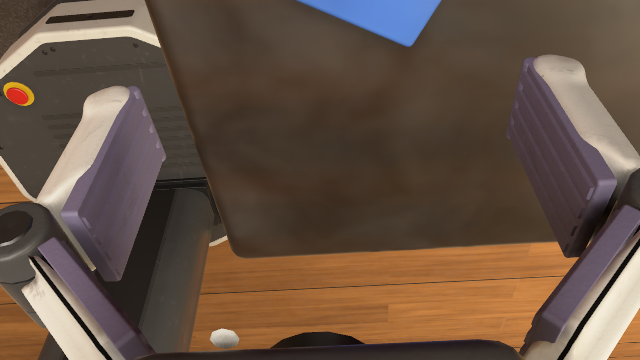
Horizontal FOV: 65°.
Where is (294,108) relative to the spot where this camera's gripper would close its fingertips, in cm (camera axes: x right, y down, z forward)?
(-1.3, -0.8, 5.9)

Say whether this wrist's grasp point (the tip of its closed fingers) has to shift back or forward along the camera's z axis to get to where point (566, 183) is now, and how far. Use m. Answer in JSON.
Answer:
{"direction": "back", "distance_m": 0.031}

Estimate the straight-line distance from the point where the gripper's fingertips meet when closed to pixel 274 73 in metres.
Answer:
0.06

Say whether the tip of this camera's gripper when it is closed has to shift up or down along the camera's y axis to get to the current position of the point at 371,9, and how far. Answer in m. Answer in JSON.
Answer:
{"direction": "up", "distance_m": 0.035}

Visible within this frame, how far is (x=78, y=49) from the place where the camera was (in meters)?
0.78

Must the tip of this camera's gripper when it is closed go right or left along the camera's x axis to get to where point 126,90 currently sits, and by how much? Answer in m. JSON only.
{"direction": "left", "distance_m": 0.051}

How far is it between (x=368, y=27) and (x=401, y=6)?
12 mm

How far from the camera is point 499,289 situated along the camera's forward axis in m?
1.75

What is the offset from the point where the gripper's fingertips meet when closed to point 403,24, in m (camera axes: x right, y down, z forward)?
(0.025, -0.031, 0.028)

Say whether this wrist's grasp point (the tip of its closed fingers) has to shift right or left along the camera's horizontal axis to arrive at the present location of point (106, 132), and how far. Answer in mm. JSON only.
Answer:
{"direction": "left", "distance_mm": 52}

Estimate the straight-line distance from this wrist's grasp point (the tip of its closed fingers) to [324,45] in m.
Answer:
0.05

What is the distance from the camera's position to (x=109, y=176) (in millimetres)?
110

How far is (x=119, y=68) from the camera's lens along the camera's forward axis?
31.79 inches

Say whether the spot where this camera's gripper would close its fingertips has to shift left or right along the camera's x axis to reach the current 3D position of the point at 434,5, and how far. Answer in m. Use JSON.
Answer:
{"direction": "right", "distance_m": 0.034}

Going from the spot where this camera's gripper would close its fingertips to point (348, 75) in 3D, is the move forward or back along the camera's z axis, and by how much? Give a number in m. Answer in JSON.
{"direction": "forward", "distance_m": 0.048}

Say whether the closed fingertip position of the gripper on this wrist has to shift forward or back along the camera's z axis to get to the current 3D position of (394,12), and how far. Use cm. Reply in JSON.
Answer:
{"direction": "forward", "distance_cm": 2.5}

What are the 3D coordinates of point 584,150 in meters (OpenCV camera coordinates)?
(0.052, -0.006, 0.099)

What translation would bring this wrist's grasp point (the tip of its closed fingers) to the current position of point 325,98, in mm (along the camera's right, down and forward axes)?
(-1, -12, 55)

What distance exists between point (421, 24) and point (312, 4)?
0.04 m
